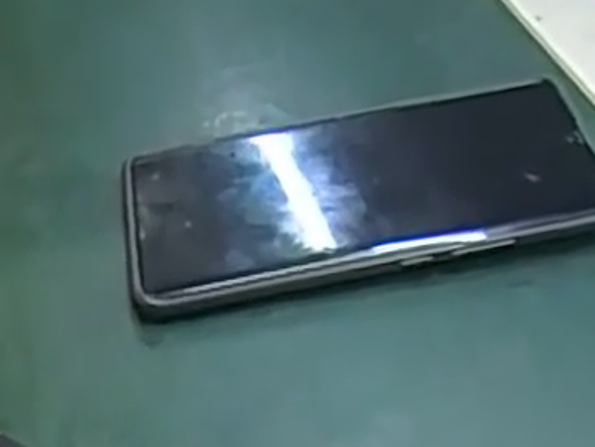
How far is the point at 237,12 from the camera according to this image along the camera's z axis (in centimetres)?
49.4

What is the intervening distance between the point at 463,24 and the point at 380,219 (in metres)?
0.128

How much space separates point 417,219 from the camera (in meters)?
0.348

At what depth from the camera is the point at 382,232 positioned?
1.143 feet

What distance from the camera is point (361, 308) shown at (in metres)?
0.339

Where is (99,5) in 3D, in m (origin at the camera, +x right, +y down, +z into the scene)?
(-0.094, -0.103, 0.497)

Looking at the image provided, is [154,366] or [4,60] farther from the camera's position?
[4,60]

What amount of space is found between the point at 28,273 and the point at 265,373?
90 millimetres

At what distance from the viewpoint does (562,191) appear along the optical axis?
35.4cm

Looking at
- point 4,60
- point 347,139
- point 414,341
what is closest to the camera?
point 414,341

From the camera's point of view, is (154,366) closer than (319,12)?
Yes

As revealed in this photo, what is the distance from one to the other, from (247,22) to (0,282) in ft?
0.636

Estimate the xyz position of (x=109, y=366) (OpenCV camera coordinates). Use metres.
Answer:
(-0.058, 0.044, 0.330)

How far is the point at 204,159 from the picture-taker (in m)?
0.380

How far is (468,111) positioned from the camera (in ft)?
1.269

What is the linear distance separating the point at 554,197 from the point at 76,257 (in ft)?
0.528

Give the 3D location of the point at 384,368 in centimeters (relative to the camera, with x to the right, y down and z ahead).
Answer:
(2.6, 4.4, 32.5)

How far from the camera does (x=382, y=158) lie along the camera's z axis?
373 millimetres

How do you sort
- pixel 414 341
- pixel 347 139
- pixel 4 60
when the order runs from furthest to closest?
pixel 4 60 → pixel 347 139 → pixel 414 341

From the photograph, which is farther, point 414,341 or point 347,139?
point 347,139

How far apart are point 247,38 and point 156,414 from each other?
22.0 cm

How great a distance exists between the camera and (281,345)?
333mm
